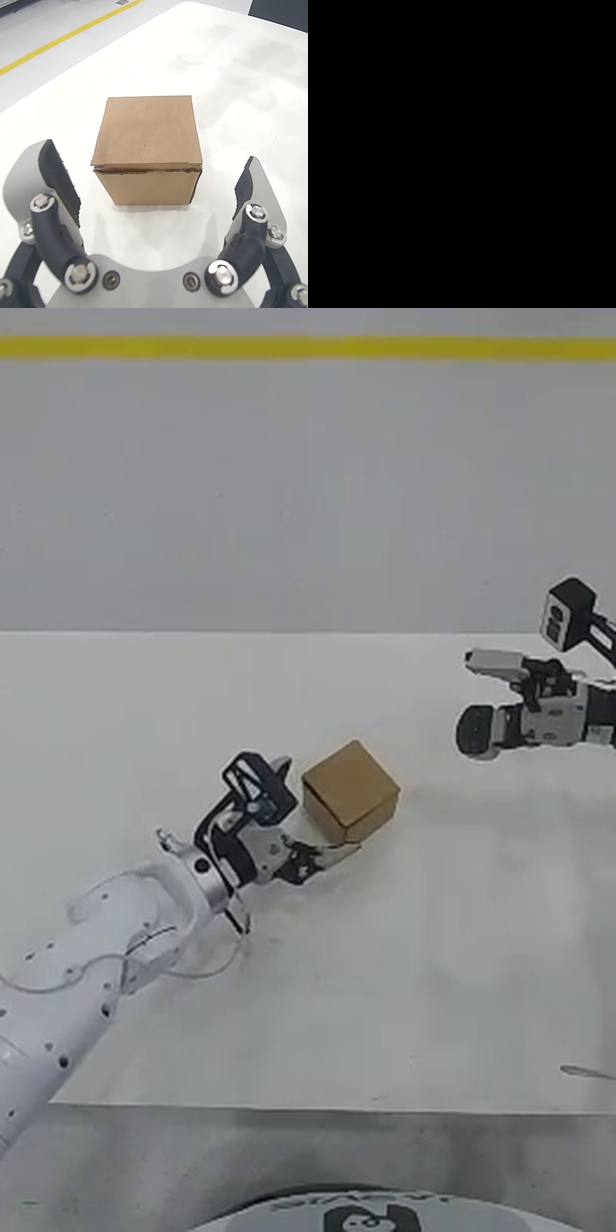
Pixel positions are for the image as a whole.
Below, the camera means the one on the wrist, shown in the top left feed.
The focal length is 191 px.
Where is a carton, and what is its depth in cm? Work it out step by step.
Location: (148, 149)
Opposite edges: (93, 151), (200, 150)
Size in the image = sqrt((200 - 93)^2 + (151 - 150)^2) = 107 px
True size ≈ 7.9 cm
Distance = focal length * true size / size in the image = 191 * 7.9 / 107 = 14.1 cm
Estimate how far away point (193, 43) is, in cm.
38.2
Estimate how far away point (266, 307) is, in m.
0.066
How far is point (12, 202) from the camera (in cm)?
7.5
